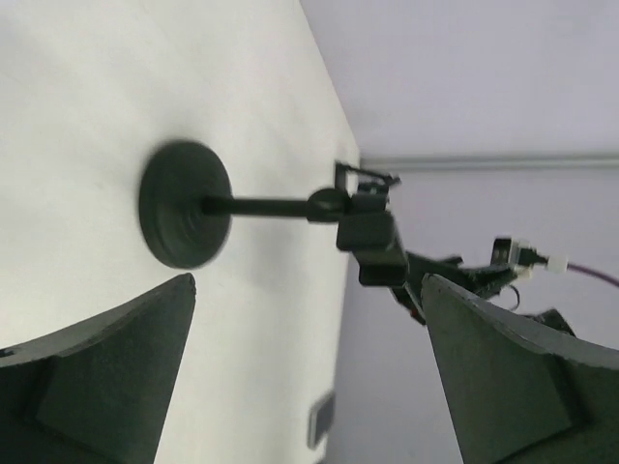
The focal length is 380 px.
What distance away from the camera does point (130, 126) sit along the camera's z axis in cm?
26.4

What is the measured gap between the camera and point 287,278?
52.6 cm

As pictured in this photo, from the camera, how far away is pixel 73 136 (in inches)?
8.87

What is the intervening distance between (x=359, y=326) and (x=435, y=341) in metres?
0.772

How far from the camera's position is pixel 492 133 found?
2.659 ft

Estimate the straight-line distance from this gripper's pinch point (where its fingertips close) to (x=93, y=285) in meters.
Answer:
0.170

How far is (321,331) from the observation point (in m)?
0.673

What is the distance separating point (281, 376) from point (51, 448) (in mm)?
481

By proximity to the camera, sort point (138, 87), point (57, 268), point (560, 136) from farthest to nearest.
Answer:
point (560, 136) > point (138, 87) > point (57, 268)

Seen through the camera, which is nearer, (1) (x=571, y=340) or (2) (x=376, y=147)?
(1) (x=571, y=340)

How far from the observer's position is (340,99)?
775 millimetres

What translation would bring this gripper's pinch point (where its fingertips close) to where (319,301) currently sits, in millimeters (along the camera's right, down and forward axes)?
(15, 91, 503)

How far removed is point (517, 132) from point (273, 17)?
0.595 metres

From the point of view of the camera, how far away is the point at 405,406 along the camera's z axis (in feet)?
2.654

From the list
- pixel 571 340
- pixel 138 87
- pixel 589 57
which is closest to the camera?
pixel 571 340

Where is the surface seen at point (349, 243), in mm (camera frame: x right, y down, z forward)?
(22, 3, 226)

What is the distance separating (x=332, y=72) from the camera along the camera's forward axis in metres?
0.700

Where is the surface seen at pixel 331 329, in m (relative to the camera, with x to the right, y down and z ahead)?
(0.036, 0.173, 0.721)

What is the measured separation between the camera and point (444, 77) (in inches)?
26.44

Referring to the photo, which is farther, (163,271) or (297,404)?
(297,404)

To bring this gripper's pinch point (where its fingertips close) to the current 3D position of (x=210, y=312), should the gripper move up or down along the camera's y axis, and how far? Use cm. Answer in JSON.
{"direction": "down", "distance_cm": 5.4}

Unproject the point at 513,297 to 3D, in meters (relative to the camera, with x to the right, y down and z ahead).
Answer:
(0.430, 0.126, 0.806)

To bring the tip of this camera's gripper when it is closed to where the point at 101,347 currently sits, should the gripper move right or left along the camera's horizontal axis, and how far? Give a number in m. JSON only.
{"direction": "left", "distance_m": 0.046}

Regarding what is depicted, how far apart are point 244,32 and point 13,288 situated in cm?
31.7

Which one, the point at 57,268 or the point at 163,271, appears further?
the point at 163,271

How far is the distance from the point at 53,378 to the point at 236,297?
0.340m

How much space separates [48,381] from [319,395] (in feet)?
2.196
